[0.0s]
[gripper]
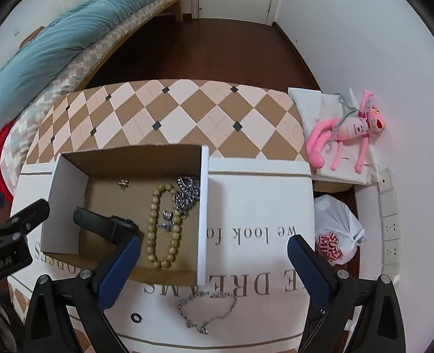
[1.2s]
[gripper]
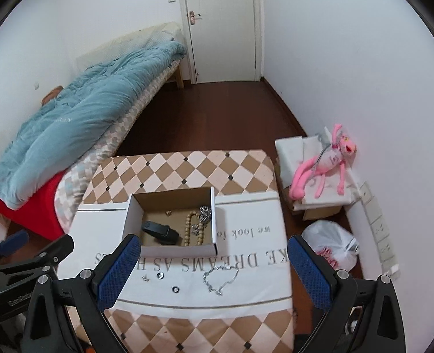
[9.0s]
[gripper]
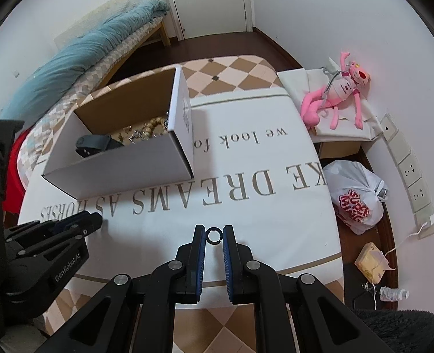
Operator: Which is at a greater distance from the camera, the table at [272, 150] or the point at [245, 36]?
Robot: The point at [245, 36] is deeper.
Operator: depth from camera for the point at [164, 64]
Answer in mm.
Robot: About 1356 mm from the camera.
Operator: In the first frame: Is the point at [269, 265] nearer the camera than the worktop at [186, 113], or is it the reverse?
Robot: Looks like the point at [269, 265].
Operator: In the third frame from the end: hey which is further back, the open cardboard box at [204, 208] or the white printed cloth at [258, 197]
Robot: My answer is the white printed cloth.
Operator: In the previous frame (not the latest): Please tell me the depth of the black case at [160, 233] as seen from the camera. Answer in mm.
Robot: Maybe 315 mm.
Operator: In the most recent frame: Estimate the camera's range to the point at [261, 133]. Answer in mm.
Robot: Roughly 207 mm from the viewpoint.
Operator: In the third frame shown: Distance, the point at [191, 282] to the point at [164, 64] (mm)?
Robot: approx 1752 mm
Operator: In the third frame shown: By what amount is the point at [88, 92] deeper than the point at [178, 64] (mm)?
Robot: About 156 mm further away.
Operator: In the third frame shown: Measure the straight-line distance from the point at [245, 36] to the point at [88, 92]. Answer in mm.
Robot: Roughly 1864 mm in a straight line.
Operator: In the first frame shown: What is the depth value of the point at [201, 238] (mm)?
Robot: Looks like 128 mm.
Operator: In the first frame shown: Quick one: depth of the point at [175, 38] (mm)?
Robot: About 1202 mm.
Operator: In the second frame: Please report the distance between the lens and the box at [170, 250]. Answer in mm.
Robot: I'd estimate 290 mm.
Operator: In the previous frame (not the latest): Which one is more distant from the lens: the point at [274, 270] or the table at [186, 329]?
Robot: the point at [274, 270]
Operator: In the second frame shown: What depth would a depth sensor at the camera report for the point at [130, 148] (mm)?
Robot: The point at [130, 148] sits about 1331 mm away.
